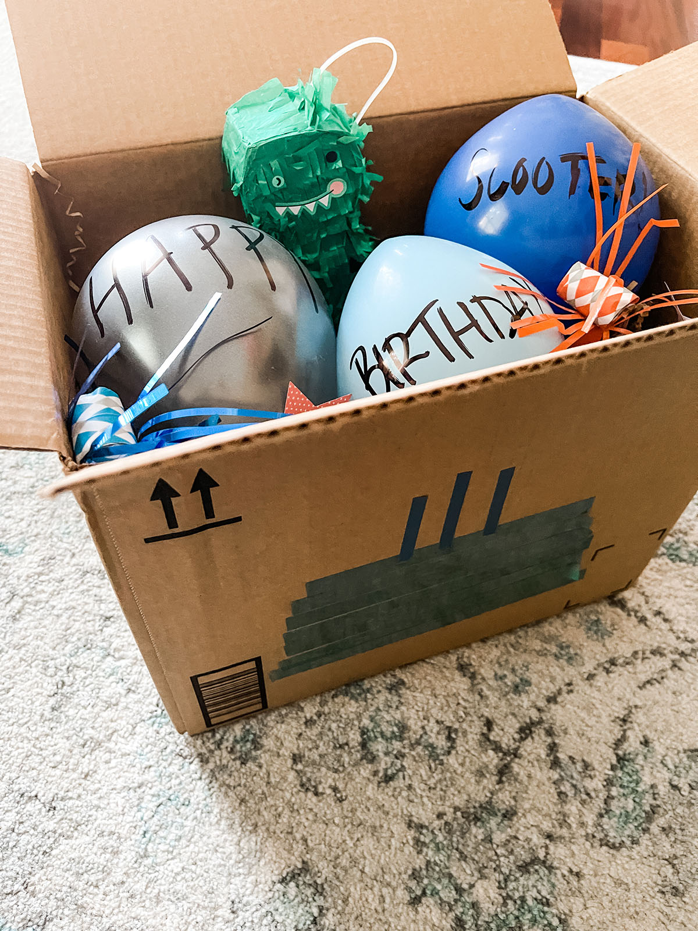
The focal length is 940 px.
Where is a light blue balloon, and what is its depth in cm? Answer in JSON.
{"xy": [430, 317], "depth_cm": 60.2}
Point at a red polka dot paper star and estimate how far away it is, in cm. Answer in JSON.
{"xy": [305, 403], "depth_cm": 59.3}
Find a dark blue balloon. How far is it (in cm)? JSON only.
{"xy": [542, 191], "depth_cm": 64.8}
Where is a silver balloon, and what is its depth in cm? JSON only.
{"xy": [232, 335], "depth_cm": 59.1}
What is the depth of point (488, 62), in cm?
73.1
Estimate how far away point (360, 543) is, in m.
0.594
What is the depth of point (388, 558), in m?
0.619
